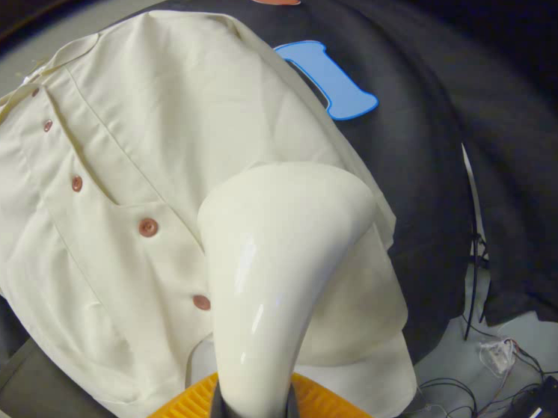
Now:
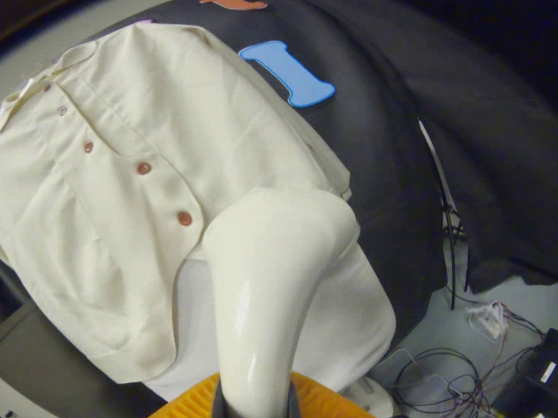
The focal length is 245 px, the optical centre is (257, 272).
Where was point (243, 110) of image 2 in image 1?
[287, 148]
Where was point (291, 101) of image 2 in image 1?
[330, 111]
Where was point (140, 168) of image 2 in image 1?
[143, 227]
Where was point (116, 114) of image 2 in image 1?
[112, 138]
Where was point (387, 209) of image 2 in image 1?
[420, 242]
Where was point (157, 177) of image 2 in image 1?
[166, 243]
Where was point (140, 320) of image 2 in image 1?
[150, 386]
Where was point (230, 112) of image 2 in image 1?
[267, 151]
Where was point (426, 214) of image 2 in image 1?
[456, 245]
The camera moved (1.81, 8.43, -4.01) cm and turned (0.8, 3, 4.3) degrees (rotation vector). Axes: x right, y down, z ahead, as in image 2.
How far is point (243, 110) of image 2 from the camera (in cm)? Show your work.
Match in image 1: (287, 148)
Lens distortion: too large to triangulate
Depth by eye ≈ 18.4 cm
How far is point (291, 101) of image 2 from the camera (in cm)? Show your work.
Match in image 1: (330, 111)
Lens distortion: too large to triangulate
Depth by eye ≈ 47.9 cm
